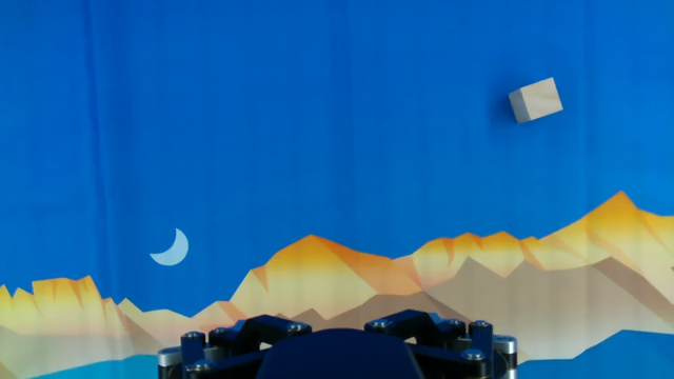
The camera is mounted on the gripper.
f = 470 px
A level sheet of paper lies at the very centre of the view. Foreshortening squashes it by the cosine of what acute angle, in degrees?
0°.
